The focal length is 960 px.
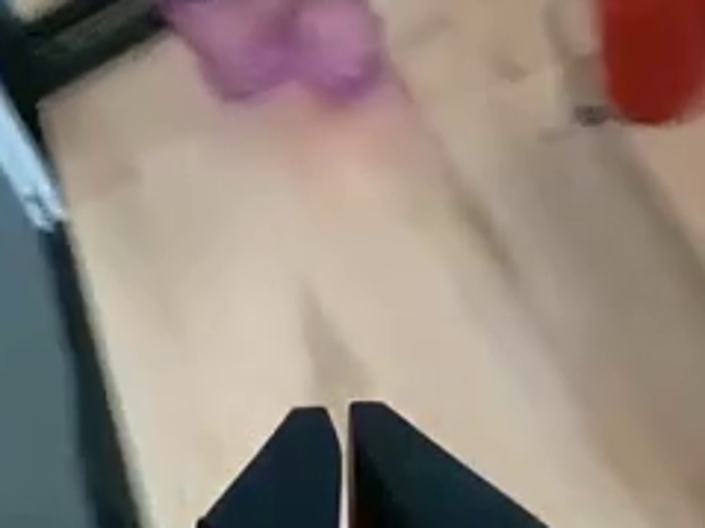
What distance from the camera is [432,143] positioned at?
0.550 m

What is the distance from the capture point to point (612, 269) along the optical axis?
480mm

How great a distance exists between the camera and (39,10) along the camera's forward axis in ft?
2.252

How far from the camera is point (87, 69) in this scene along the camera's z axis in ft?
2.176

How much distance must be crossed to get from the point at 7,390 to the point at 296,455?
5.343 feet

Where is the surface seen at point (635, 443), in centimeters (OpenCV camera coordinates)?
(12.2, 7.9, 43.5)

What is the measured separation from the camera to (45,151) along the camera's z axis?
645 millimetres

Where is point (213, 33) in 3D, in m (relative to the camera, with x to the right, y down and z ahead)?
(-0.082, -0.133, 0.553)

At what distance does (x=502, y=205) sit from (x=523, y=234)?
0.022m

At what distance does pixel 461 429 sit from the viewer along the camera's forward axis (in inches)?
18.15

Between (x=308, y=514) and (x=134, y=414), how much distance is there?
1.512ft

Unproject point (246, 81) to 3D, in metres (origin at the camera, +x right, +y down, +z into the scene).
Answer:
(-0.066, -0.111, 0.583)

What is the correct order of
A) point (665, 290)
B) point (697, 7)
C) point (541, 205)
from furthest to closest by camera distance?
point (541, 205) → point (665, 290) → point (697, 7)

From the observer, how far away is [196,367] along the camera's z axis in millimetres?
521

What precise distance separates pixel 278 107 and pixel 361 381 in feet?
0.649

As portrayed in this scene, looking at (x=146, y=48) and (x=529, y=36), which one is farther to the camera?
(x=146, y=48)

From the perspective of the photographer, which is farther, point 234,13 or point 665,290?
point 234,13

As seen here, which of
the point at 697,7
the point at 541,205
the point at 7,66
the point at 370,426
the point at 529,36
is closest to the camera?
the point at 370,426

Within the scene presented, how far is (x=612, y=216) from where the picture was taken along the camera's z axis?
494mm

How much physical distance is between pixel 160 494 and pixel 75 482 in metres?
0.056

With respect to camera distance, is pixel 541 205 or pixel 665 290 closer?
pixel 665 290

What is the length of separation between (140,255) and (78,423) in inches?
4.28

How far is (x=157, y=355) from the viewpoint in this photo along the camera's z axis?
1.747 ft
